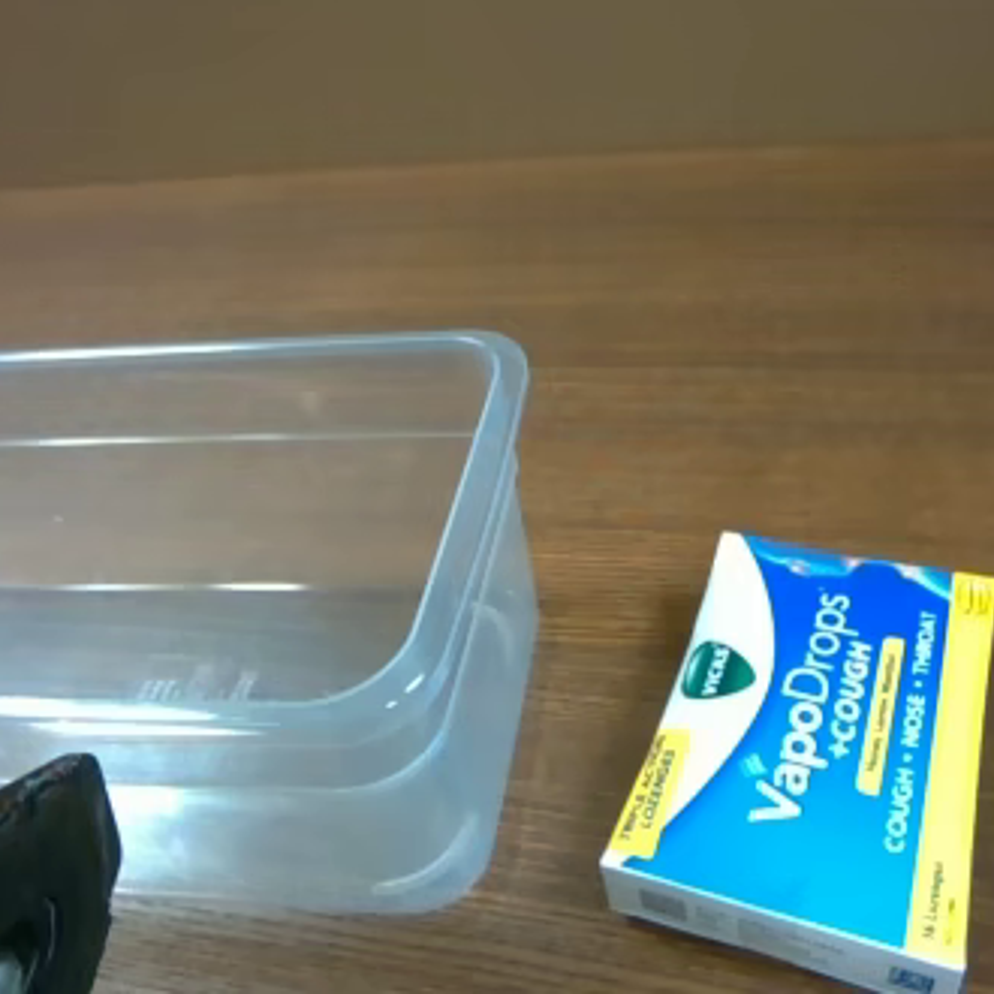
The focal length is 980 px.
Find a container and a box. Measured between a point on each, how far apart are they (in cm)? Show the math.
Container: pixel (152, 555), depth ≈ 34.2 cm
Box: pixel (787, 847), depth ≈ 22.2 cm
Gap in the image plane ≈ 20.8 cm
Depth gap = 34.2 - 22.2 = 12.0 cm
Straight-line distance = √(gap in the image plane² + depth gap²) = √(20.8² + 12.0²) = 24.0 cm
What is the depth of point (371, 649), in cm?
32.0
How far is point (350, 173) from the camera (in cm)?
63.5
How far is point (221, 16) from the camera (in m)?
0.590
